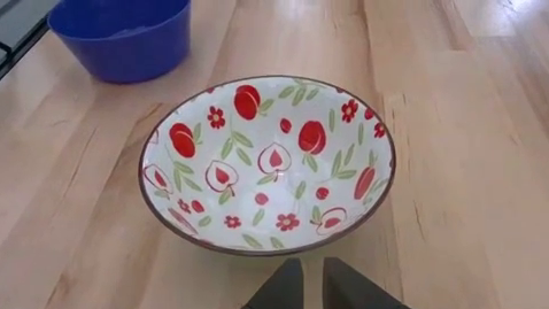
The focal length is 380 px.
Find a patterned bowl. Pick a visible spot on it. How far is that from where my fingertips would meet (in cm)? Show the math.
Where the fingertips would meet: at (317, 274), depth ≈ 10.9 cm
Patterned bowl: at (268, 160), depth ≈ 22.9 cm
Ahead = object depth − fingertip depth = 22.9 − 10.9 = 12.0 cm
Right of the fingertips ≈ -1.8 cm
Down from the fingertips ≈ -4.9 cm
Straight-line distance = √(ahead² + right² + down²) = √(12.0² + (-1.8)² + (-4.9)²) = 13.1 cm
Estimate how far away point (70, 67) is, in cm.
34.4
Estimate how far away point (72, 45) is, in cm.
28.8
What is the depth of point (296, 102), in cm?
21.4
